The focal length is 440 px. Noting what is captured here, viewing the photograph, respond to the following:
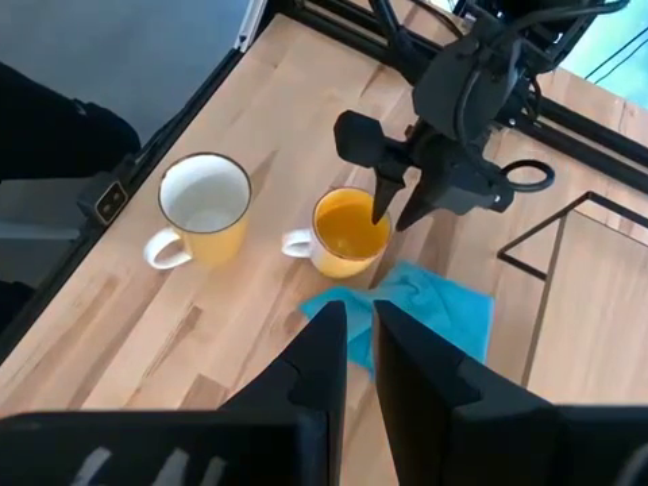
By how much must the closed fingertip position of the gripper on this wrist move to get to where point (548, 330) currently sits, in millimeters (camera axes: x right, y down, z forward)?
(206, 65, 311)

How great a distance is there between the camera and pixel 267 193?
0.588 metres

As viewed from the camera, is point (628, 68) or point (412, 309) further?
point (628, 68)

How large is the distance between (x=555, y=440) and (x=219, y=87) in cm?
67.7

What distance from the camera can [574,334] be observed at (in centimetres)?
42.2

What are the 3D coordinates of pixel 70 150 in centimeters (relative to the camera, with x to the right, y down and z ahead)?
(-53.2, -19.4, 91.4)

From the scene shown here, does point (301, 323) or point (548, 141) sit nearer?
point (301, 323)

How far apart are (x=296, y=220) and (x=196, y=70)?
4.655 feet

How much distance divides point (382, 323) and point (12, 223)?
5.154ft

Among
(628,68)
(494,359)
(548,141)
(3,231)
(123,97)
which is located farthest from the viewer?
(628,68)

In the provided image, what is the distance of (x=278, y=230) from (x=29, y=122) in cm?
63.3

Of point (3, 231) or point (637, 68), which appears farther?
point (637, 68)

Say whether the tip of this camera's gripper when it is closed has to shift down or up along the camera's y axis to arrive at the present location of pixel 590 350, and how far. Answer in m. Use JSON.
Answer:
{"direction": "down", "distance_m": 0.084}

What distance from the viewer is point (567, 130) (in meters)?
0.728

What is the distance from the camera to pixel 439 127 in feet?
1.113

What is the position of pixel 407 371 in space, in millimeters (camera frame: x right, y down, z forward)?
(14, 22, 76)

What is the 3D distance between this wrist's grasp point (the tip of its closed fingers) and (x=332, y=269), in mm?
393

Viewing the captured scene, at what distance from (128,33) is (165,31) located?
0.141 meters

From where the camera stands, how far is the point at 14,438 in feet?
0.114

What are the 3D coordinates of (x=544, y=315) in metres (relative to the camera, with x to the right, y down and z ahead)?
(0.214, 0.070, 0.425)

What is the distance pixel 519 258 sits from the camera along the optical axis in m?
0.619

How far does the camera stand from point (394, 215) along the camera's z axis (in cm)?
60.4

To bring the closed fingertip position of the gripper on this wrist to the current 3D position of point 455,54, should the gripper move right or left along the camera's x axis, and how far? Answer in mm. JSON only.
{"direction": "right", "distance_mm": 86}

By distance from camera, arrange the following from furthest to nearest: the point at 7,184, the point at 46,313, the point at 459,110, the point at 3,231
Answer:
the point at 7,184 → the point at 3,231 → the point at 46,313 → the point at 459,110

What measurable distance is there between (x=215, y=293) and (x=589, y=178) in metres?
0.606

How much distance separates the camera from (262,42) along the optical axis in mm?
693

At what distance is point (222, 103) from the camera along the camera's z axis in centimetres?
63.2
